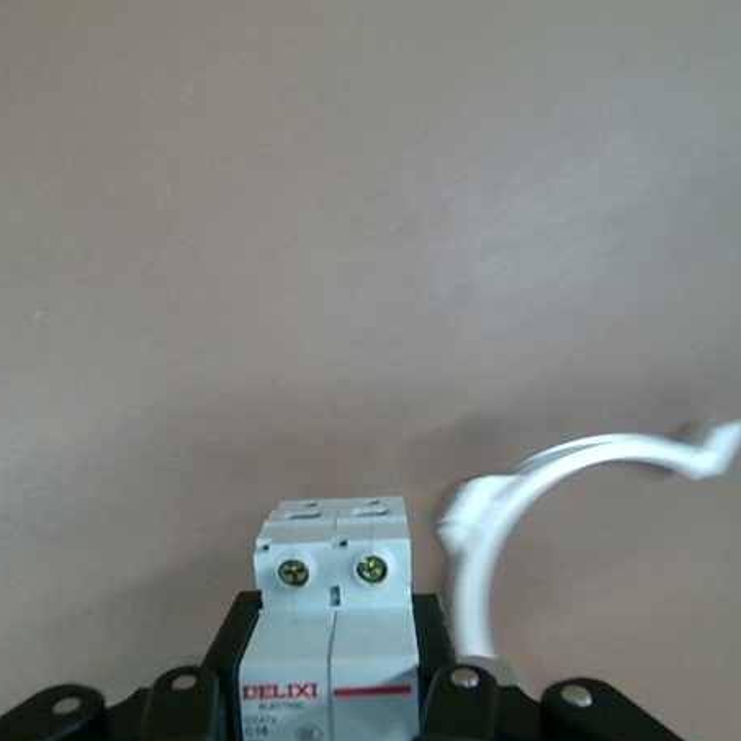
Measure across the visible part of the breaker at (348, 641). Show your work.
True size ≈ 3.5 cm
Edges: (249, 641), (416, 641)
Apparent size = 416 − 249 = 167 px
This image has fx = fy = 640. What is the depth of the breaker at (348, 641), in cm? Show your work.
Distance = focal length × true size ÷ apparent size = 640 × 3.5 ÷ 167 = 13.4 cm
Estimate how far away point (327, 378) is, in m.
0.24
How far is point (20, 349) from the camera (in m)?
0.24
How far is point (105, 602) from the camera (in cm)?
24.5
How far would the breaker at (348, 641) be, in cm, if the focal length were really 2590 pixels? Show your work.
Distance = focal length × true size ÷ apparent size = 2590 × 3.5 ÷ 167 = 54.3 cm
